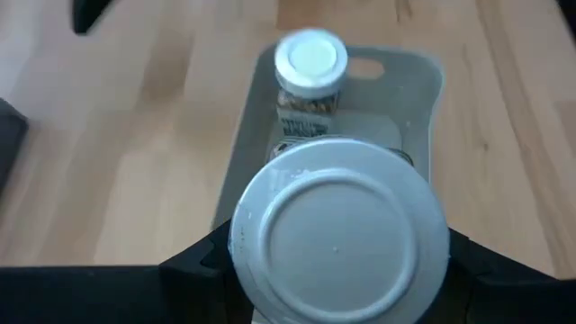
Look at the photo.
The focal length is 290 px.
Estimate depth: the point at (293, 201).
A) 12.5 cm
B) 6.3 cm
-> B)
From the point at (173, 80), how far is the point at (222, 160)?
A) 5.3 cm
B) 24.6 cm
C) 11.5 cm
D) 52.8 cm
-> C)
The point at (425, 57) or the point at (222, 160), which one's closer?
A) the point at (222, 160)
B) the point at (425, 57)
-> B)
